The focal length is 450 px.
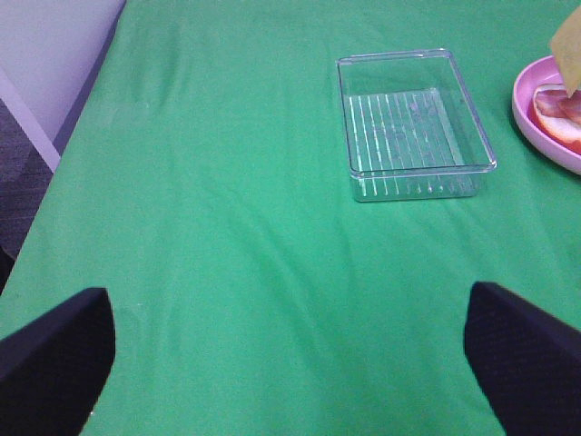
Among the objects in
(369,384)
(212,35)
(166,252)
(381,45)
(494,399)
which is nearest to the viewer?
(494,399)

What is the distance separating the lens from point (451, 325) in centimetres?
36.8

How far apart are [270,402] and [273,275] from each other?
0.108 meters

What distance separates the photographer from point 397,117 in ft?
1.747

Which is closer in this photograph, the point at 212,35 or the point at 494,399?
the point at 494,399

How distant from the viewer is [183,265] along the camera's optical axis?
1.387 feet

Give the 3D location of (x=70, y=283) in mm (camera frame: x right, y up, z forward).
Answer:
(-202, -79, 419)

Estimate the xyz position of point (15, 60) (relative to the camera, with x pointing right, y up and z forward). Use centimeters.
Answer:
(-31.6, 15.9, 52.4)

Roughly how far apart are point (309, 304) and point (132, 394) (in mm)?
156

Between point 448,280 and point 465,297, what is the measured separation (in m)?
0.020

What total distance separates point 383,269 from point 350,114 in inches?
8.47

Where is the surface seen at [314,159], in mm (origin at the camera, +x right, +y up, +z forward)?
(29, 43, 500)

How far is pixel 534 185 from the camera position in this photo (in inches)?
17.85

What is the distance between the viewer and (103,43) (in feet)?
2.324

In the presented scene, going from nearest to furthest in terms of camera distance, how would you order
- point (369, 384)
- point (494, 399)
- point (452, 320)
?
point (494, 399) → point (369, 384) → point (452, 320)

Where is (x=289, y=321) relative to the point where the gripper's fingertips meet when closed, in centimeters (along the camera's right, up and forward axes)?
(0.0, -7.2, 25.9)

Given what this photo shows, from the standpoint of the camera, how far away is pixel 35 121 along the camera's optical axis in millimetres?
563

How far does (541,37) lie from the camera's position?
61.5 cm

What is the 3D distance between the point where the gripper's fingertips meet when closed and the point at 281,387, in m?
0.252

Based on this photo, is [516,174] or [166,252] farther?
[516,174]

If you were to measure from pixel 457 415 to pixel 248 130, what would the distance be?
36.2cm

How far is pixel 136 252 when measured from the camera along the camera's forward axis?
43.7cm

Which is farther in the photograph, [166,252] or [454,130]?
[454,130]

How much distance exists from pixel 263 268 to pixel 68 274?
0.185m

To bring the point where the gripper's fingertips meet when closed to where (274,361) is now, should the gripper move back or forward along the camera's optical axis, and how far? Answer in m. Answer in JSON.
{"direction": "forward", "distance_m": 0.238}

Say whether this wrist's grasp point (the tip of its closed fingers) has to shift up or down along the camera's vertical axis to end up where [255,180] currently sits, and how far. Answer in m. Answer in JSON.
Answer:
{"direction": "up", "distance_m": 0.051}

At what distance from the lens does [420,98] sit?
55.2 cm
